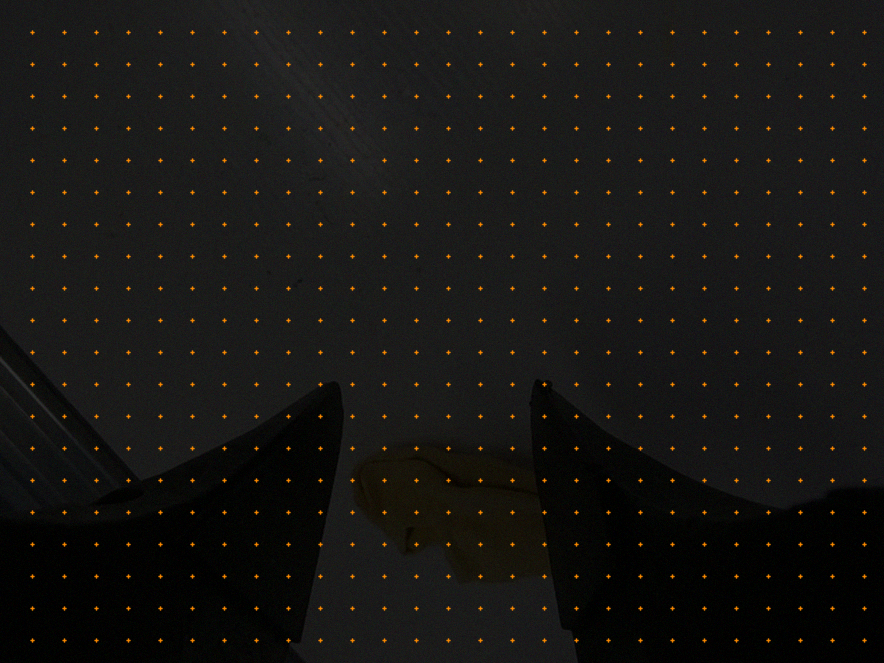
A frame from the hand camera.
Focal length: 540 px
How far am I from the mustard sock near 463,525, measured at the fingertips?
About 15.1 centimeters

